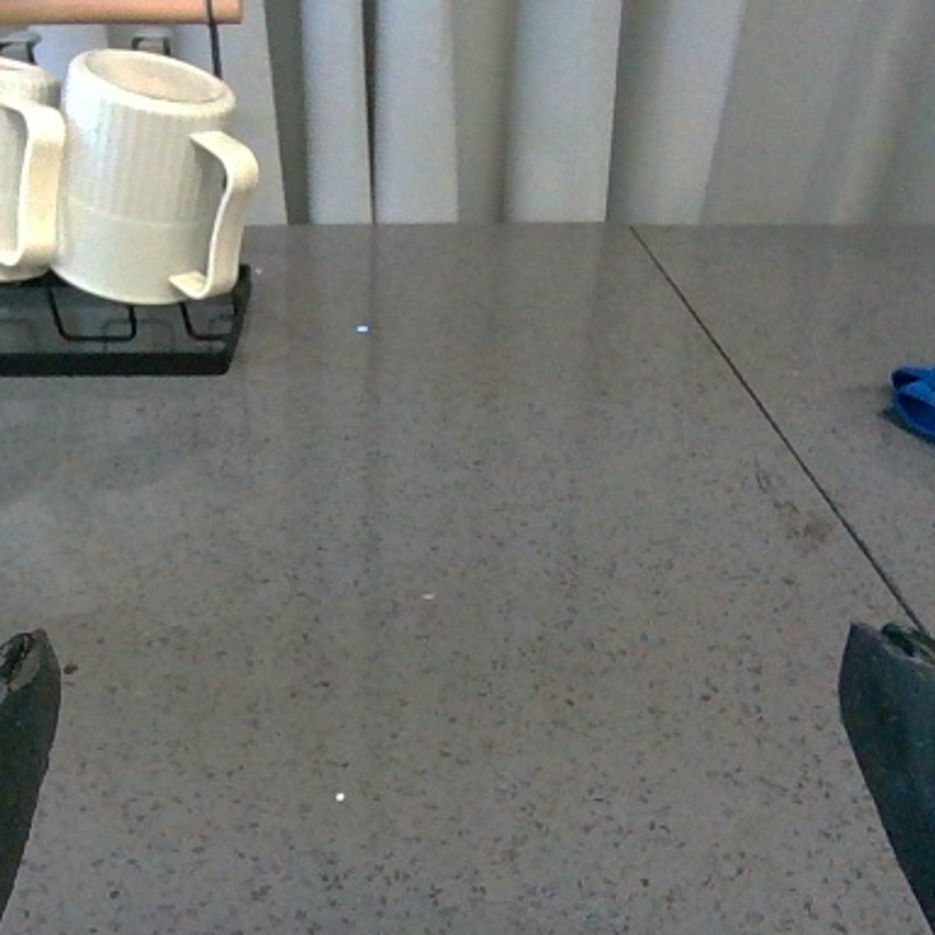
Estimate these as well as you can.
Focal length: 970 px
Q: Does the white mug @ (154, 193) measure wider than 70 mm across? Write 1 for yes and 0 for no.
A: 1
